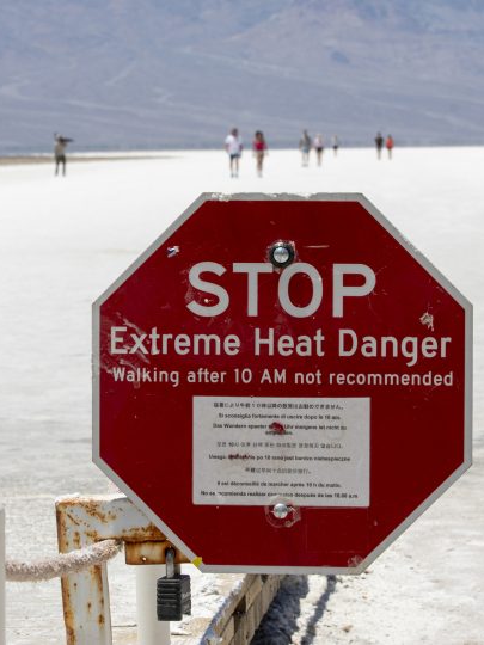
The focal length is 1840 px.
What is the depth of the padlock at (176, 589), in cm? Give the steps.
Endpoints: (173, 549), (173, 621)
Actual size ~ 15.3 cm
Size in the image = 621 - 549 = 72 px
Distance = focal length * actual size / size in the image = 1840 * 15.3 / 72 = 391.0 cm
